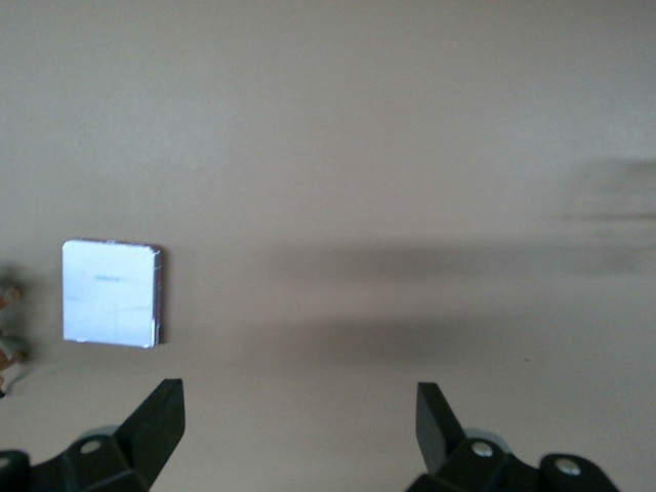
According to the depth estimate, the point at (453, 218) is 343 mm from the camera.
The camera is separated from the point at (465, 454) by 103 mm.
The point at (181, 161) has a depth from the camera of 325 mm.
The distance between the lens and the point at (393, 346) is 357 mm.
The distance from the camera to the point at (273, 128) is 325 mm.
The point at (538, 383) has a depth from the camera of 369 mm.
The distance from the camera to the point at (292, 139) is 327 mm.
